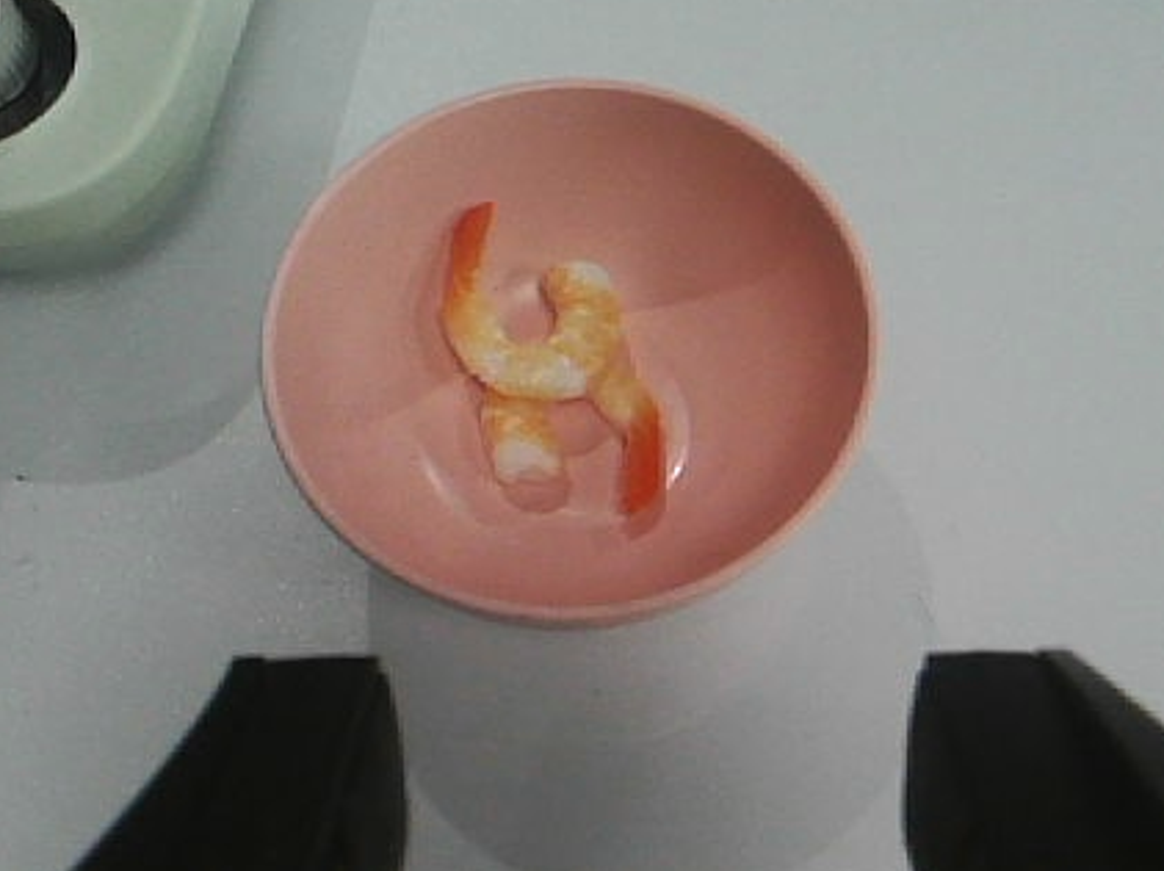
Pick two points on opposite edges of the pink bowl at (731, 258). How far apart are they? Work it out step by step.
Actual size ~ 13.1 cm
Opposite edges: (264, 352), (872, 352)
Apparent size = 872 - 264 = 608 px
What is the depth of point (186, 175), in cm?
35.2
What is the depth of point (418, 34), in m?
0.414
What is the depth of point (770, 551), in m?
0.272
